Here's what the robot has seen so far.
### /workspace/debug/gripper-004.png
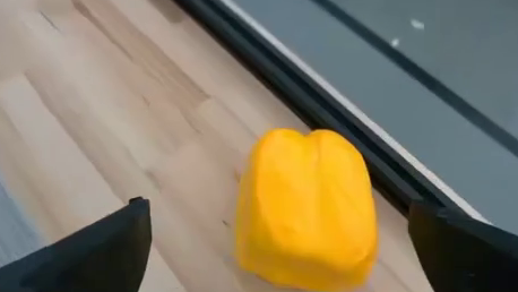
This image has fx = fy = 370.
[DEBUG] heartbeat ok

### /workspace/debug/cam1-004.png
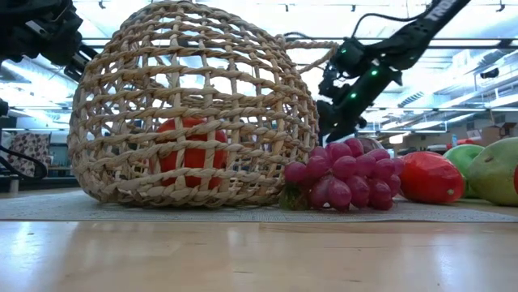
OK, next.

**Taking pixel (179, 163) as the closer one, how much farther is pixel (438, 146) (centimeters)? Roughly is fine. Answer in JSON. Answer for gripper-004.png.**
{"estimate_cm": 103}

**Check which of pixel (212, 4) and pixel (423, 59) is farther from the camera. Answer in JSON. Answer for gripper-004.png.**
{"estimate": "pixel (423, 59)"}

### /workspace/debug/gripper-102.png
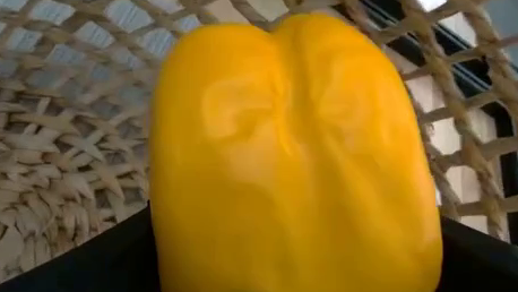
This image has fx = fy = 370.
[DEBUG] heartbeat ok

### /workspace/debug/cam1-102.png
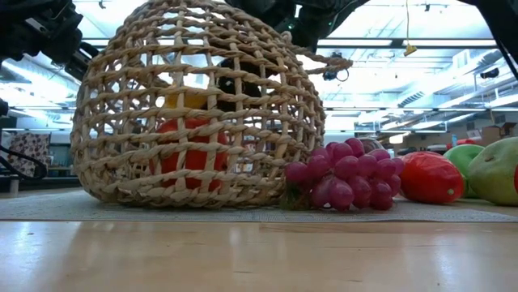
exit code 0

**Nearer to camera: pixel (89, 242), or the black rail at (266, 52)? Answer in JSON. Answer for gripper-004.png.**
{"estimate": "pixel (89, 242)"}

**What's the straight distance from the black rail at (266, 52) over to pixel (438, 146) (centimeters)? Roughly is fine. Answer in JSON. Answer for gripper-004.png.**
{"estimate_cm": 117}

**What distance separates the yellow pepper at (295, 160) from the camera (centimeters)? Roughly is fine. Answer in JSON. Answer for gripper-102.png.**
{"estimate_cm": 7}

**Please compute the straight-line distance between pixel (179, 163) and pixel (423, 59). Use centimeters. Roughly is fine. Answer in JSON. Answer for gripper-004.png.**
{"estimate_cm": 149}

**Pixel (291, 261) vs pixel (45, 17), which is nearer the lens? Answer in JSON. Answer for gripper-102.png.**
{"estimate": "pixel (291, 261)"}

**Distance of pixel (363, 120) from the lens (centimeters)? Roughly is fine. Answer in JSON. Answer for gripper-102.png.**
{"estimate_cm": 8}

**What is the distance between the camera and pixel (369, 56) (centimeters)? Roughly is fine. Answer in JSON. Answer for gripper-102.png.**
{"estimate_cm": 8}

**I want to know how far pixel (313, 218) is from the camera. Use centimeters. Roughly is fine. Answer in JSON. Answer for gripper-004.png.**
{"estimate_cm": 17}

